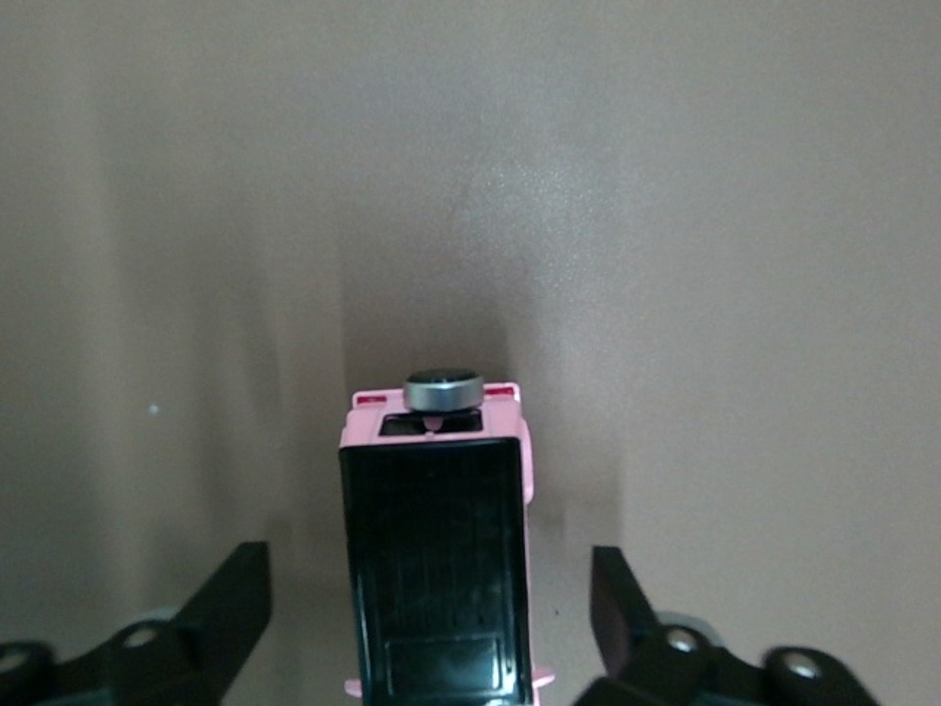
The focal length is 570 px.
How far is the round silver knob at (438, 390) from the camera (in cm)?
14.1
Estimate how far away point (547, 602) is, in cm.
19.0
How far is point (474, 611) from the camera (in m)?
0.131
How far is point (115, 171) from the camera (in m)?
0.170
